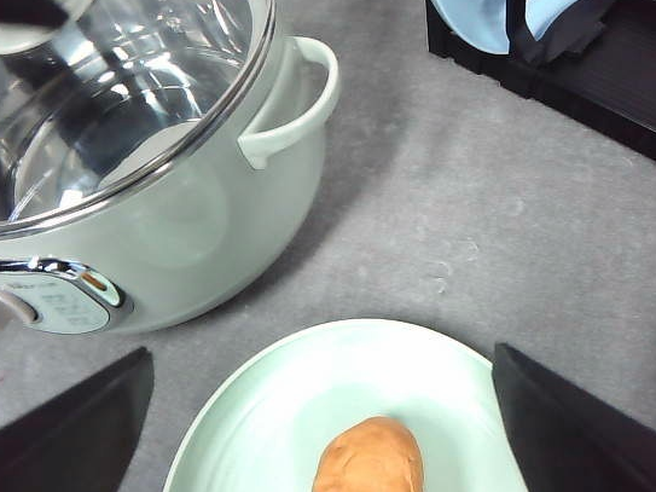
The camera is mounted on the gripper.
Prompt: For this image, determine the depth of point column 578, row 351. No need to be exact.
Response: 30 centimeters.

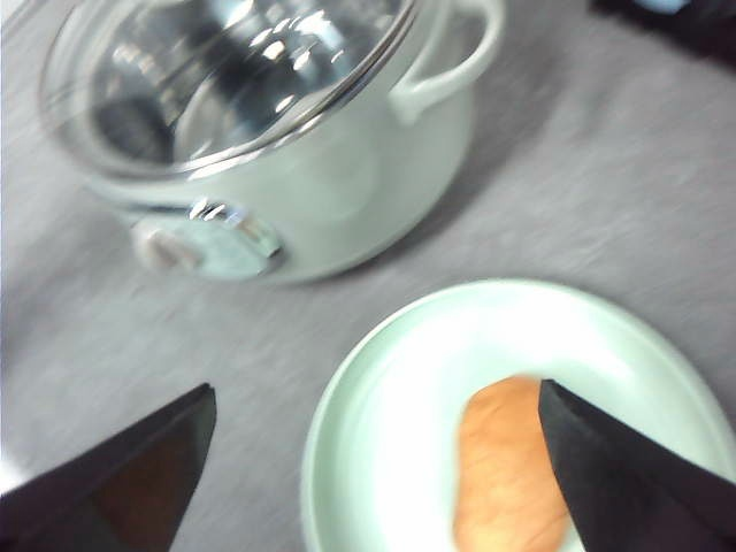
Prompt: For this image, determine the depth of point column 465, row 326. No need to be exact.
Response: 30 centimeters.

